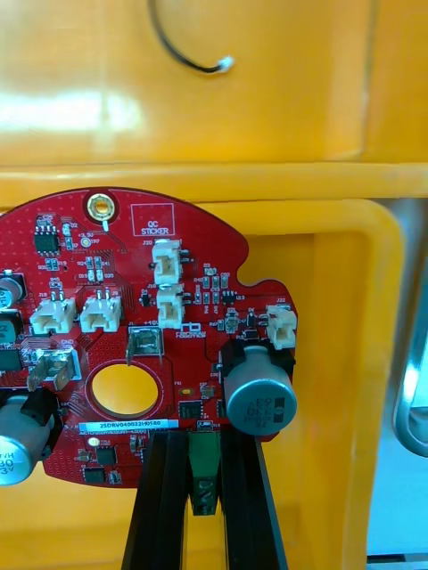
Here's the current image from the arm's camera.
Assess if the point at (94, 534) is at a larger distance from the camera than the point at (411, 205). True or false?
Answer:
True
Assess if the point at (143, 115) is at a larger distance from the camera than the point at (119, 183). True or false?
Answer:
True
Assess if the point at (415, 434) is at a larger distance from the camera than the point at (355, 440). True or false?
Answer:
True
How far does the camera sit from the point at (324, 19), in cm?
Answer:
19.3
